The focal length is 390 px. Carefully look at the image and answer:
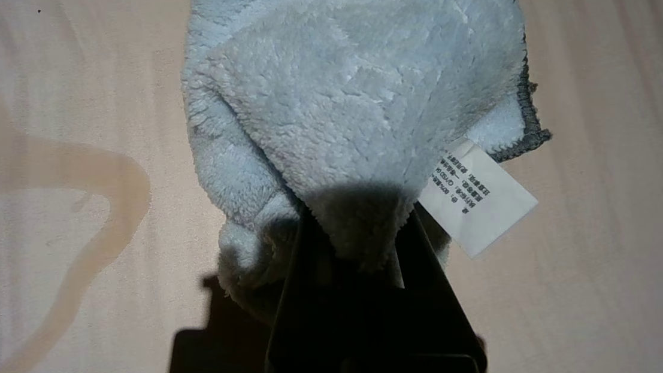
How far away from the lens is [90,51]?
5.87 inches

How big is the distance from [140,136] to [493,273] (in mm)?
150

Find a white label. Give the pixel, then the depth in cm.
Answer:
(477,197), 10.7 cm

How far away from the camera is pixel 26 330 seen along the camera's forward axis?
0.128 metres

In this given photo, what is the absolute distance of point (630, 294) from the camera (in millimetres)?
169

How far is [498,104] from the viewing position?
0.112 metres

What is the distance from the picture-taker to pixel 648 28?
0.197 metres

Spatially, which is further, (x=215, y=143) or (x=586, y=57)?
(x=586, y=57)

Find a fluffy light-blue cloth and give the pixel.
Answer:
[354,84]

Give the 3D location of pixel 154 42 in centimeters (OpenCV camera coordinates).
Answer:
(-7.2, -5.8, 15.4)

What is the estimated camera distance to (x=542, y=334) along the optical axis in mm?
159

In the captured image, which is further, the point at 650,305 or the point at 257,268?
the point at 650,305

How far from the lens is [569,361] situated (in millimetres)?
159

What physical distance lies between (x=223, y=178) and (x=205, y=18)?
0.143 feet

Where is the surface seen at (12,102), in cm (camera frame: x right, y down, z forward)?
(-12.0, -3.2, 14.1)

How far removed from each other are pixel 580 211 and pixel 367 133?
13.2 cm

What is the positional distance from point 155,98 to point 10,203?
6.3cm

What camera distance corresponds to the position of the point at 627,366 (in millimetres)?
163
